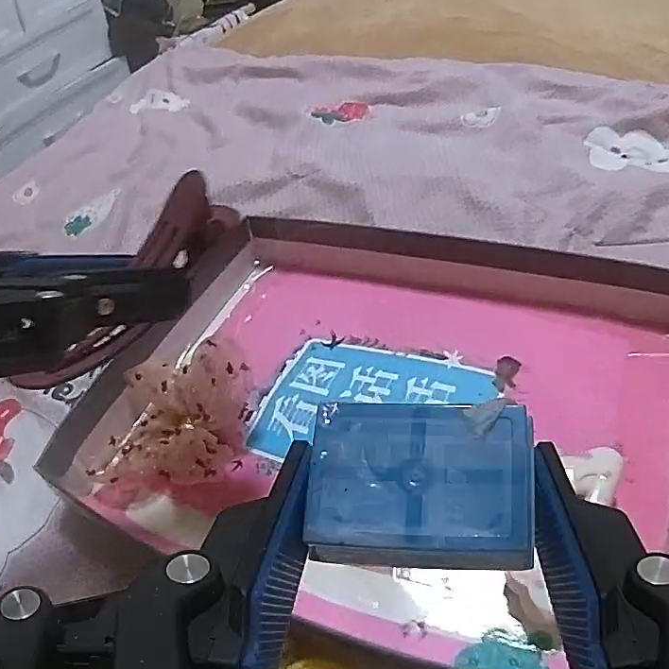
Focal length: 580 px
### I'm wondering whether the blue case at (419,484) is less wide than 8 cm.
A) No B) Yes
B

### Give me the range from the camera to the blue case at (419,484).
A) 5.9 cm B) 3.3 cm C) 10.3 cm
C

